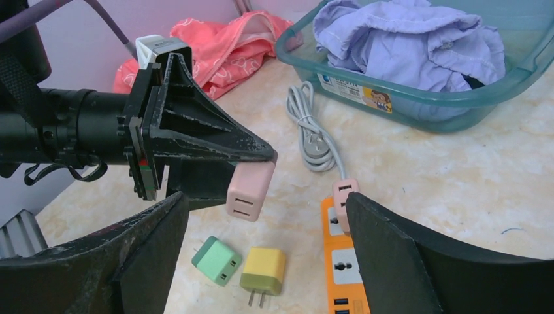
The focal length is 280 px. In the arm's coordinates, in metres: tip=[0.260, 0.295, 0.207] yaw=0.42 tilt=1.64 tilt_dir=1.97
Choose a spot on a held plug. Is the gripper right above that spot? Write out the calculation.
Held plug: pixel (252, 187)
Spot straight below the gripper: (329, 298)
Gap right in the picture ≈ -0.022 m
Gap up in the picture ≈ 0.032 m
Picture right, in the arm's axes = (cos(yaw), sin(yaw)) = (cos(0.42), sin(0.42)) = (0.913, 0.408)
Picture up, in the arm's axes = (-sin(yaw), cos(yaw)) = (-0.408, 0.913)
Move = gap right * picture right + gap up * picture up = -0.022 * (0.913, 0.408) + 0.032 * (-0.408, 0.913) = (-0.033, 0.020) m
Goal = tip + move = (0.260, 0.295) + (-0.033, 0.020) = (0.227, 0.315) m
Length of the move = sqrt((-0.033)^2 + 0.020^2) = 0.039 m
Lined up (within 0.02 m)? 0.039 >= 0.02, so no
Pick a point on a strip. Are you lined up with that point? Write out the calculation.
Strip: pixel (343, 265)
Spot straight below the gripper: (329, 298)
Gap right in the picture ≈ 0.017 m
Gap up in the picture ≈ 0.030 m
Picture right, in the arm's axes = (cos(yaw), sin(yaw)) = (cos(0.42), sin(0.42)) = (0.913, 0.408)
Picture up, in the arm's axes = (-sin(yaw), cos(yaw)) = (-0.408, 0.913)
Move = gap right * picture right + gap up * picture up = 0.017 * (0.913, 0.408) + 0.030 * (-0.408, 0.913) = (0.003, 0.034) m
Goal = tip + move = (0.260, 0.295) + (0.003, 0.034) = (0.263, 0.329) m
Length of the move = sqrt(0.003^2 + 0.034^2) = 0.034 m
Lined up (within 0.02 m)? 0.034 >= 0.02, so no
